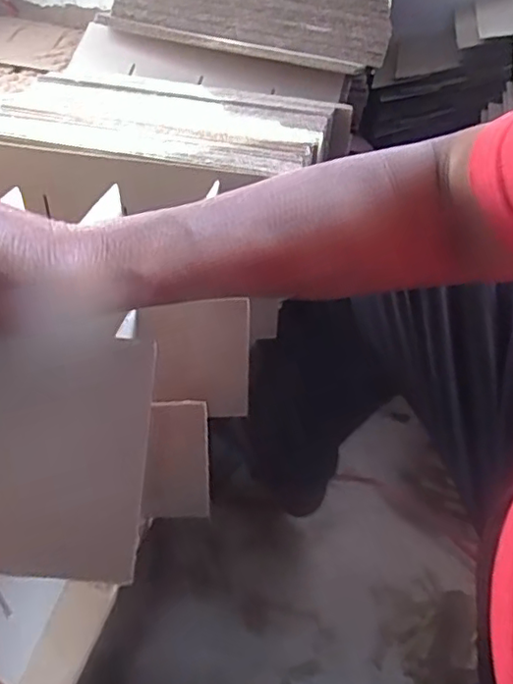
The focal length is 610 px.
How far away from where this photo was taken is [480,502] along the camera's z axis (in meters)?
0.465

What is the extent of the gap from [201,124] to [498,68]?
1.606 ft

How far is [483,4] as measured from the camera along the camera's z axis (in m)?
0.911

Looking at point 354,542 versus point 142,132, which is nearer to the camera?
point 142,132

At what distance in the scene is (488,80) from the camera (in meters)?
0.874

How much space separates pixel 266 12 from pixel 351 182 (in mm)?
565

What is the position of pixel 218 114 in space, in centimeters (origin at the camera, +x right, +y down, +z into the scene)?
(-4.3, -26.3, 67.2)

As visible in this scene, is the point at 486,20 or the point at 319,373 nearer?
the point at 319,373

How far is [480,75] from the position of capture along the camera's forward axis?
0.872 m

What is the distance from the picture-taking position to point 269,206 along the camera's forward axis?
0.296 meters

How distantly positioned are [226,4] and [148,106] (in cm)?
21.2

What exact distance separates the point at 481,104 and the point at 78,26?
776mm

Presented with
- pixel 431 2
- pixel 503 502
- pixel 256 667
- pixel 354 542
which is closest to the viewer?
pixel 503 502

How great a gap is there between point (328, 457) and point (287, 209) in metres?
0.481

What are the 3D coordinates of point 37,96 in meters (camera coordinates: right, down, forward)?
(-0.262, -0.294, 0.683)

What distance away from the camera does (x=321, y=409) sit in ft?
2.289

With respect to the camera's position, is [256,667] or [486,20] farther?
[486,20]

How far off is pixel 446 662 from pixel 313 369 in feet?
1.144

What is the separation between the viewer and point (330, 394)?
2.220 ft

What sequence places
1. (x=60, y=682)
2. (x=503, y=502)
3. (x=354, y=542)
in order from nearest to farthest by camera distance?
(x=60, y=682) < (x=503, y=502) < (x=354, y=542)

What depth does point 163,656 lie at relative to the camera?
2.421ft

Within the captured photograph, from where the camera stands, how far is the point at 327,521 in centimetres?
86.0

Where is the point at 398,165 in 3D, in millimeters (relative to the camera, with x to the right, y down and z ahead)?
(76, -96, 324)
